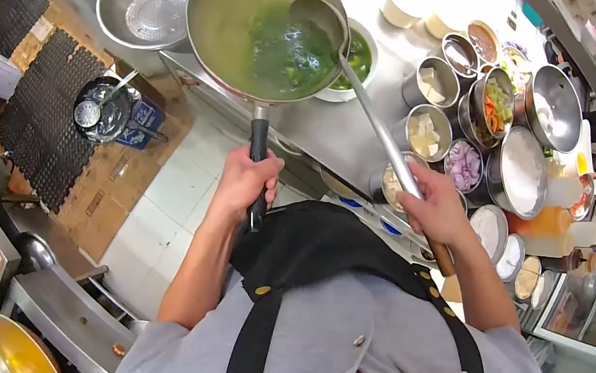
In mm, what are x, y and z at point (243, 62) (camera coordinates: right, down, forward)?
(-93, -214, 476)

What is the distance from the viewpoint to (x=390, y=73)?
65.5 centimetres

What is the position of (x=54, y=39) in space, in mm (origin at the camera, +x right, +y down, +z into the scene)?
(-1541, -869, 1213)

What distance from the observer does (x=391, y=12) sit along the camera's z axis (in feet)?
2.162

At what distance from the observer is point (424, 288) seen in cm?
29.7

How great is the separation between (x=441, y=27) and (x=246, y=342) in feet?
2.694

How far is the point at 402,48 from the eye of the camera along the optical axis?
678 millimetres

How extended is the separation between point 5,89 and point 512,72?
8.354ft

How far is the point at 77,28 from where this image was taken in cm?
126.0

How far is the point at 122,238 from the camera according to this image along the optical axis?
132.7cm

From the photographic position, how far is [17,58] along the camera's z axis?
1157 millimetres

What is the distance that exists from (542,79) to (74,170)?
1.967 metres

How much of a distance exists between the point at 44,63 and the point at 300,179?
5.635 feet

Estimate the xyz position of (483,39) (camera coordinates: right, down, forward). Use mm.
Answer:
(537, -384, 636)

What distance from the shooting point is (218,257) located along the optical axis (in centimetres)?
38.2

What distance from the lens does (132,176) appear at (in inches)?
52.24
